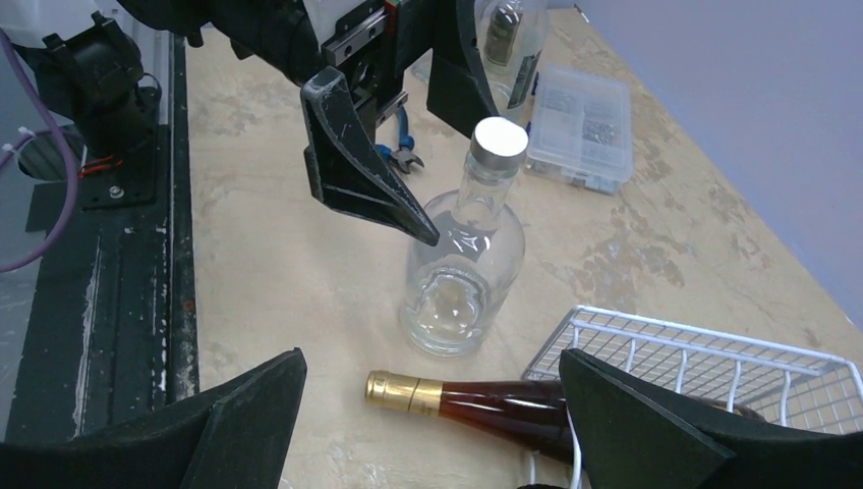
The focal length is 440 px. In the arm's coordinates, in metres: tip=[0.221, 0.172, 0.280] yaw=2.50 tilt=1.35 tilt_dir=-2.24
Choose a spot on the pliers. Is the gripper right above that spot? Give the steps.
Pliers: at (400, 157)
Going straight down, the gripper lands at: (394, 481)
Offset right in the image ~ -0.009 m
Offset up in the image ~ 0.360 m
Image right, in the arm's axes = (cos(yaw), sin(yaw)) = (cos(2.50), sin(2.50)) = (-0.801, 0.598)
Image up, in the arm's axes = (-sin(yaw), cos(yaw)) = (-0.598, -0.801)
Move = offset right * image right + offset up * image up = -0.009 * (-0.801, 0.598) + 0.360 * (-0.598, -0.801) = (-0.208, -0.294) m
Target = tip + move = (0.221, 0.172) + (-0.208, -0.294) = (0.013, -0.122) m
Distance to move = sqrt((-0.208)**2 + (-0.294)**2) = 0.360 m
Lined up (within 0.02 m)? 0.360 >= 0.02, so no
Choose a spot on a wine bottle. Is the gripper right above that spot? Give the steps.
Wine bottle: at (516, 410)
Going straight down, the gripper lands at: (394, 481)
Offset right in the image ~ 0.092 m
Offset up in the image ~ 0.044 m
Image right, in the arm's axes = (cos(yaw), sin(yaw)) = (cos(2.50), sin(2.50)) = (-0.801, 0.598)
Image up, in the arm's axes = (-sin(yaw), cos(yaw)) = (-0.598, -0.801)
Move = offset right * image right + offset up * image up = 0.092 * (-0.801, 0.598) + 0.044 * (-0.598, -0.801) = (-0.100, 0.020) m
Target = tip + move = (0.221, 0.172) + (-0.100, 0.020) = (0.121, 0.192) m
Distance to move = sqrt((-0.100)**2 + 0.020**2) = 0.102 m
Lined up (within 0.02 m)? 0.102 >= 0.02, so no
